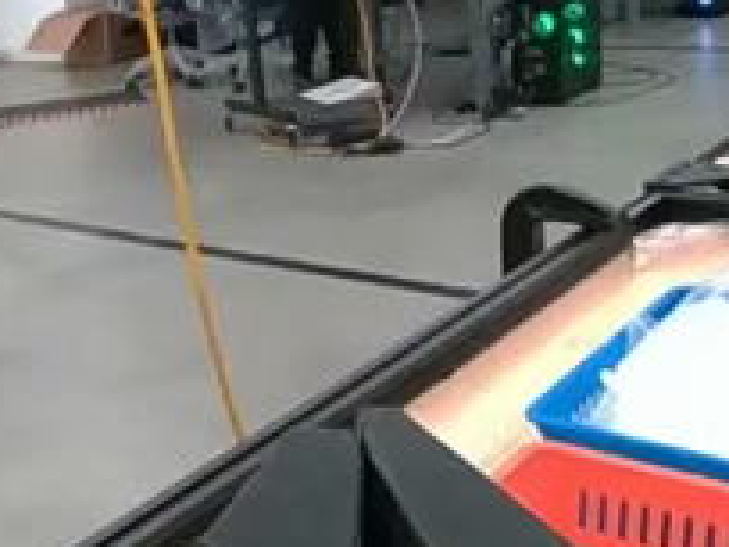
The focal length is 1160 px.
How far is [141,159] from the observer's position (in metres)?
4.487

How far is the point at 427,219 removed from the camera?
341.7cm

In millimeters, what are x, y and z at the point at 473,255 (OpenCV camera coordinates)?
(275, -48, 3080)

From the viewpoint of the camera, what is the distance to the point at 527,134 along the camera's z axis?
4165 millimetres

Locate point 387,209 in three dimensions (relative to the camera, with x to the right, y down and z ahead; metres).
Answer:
(0.060, -0.196, 3.533)

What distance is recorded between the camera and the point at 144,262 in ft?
10.906

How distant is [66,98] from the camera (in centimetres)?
550.9

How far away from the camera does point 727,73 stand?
4.665 metres

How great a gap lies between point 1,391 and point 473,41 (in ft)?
9.232

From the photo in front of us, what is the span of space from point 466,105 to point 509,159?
870mm

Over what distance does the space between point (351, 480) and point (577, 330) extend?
560 millimetres

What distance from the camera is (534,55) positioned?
4.846 metres

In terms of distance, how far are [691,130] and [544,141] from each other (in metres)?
0.477

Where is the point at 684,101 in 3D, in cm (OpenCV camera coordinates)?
(114.4, -62.5, 432.6)

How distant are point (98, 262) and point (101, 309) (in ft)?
1.267

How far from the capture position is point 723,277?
50.2cm

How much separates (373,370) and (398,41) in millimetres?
4760

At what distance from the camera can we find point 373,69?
4.894 meters
